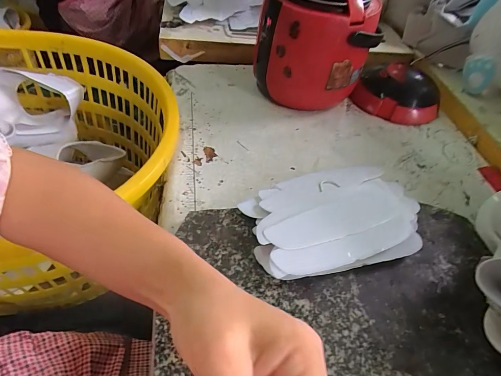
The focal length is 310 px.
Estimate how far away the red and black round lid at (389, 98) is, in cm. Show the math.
Endpoints: (349, 96), (440, 96)
Real size ≈ 16.8 cm
Size in the image = 440 − 349 = 91 px
Depth = focal length × real size ÷ size in the image = 310 × 16.8 ÷ 91 = 57.2 cm
